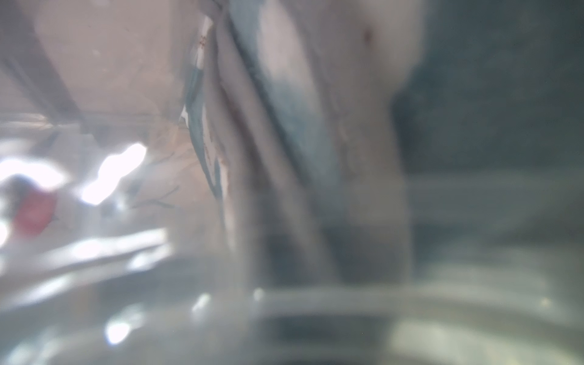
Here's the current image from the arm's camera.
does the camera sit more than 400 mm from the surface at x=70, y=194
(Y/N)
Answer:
Y.
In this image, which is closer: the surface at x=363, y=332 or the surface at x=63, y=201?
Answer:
The surface at x=363, y=332.
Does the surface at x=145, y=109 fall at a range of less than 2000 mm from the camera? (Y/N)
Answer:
Y.
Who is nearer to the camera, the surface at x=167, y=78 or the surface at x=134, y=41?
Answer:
The surface at x=134, y=41.
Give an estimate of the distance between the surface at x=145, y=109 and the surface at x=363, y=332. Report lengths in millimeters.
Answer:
841 mm.
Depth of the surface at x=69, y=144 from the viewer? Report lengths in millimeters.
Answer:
602 mm.
